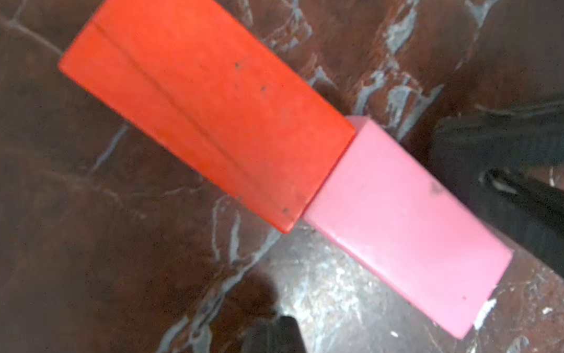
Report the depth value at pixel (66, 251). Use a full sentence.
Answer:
From where the picture was taken, pixel (66, 251) is about 8.6 centimeters away.
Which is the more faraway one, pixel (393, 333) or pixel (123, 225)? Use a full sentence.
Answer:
Between pixel (393, 333) and pixel (123, 225), the more distant from the lens is pixel (393, 333).
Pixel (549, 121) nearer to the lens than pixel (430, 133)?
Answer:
Yes
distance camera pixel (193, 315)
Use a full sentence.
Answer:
From the viewpoint of this photo, pixel (193, 315) is 9.7 centimeters away.
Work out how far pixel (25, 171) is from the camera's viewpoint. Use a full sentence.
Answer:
Looking through the camera, pixel (25, 171) is about 8.0 centimeters away.
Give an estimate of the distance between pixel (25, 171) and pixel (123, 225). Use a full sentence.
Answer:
The vector from pixel (25, 171) to pixel (123, 225) has a length of 2.5 centimeters.
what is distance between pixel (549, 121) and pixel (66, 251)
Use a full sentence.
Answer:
The segment joining pixel (549, 121) and pixel (66, 251) has a length of 11.6 centimeters.
